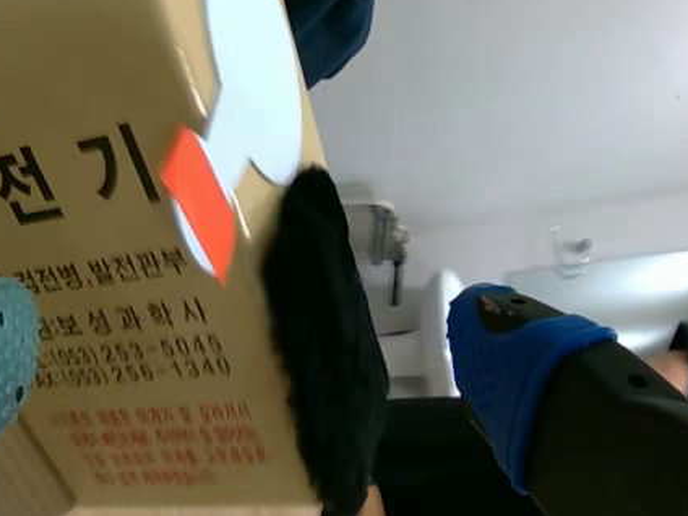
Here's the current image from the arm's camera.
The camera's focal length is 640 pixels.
Operator: Does the spot at pixel (455, 187) sit beyond the 6 m mark from the camera? Reply YES or NO.
Robot: NO
Operator: How much distance separates the camera from the spot at pixel (205, 164)?
Robot: 0.15 m
Operator: Which has more distance from the camera: the spot at pixel (60, 216) or the spot at pixel (657, 320)?
Robot: The spot at pixel (657, 320)
